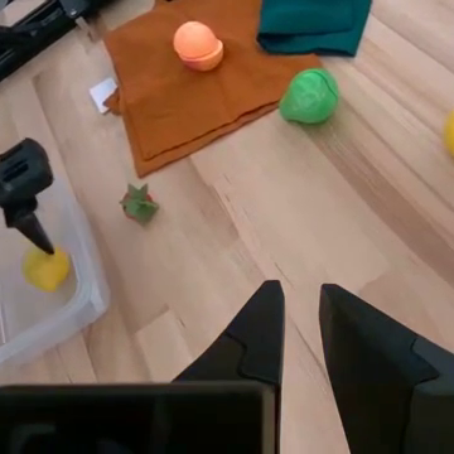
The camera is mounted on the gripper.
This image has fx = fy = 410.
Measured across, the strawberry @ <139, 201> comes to four centimetres.
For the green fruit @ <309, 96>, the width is five centimetres.
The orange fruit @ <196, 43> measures six centimetres across.
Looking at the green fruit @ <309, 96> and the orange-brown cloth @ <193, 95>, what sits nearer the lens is the green fruit.
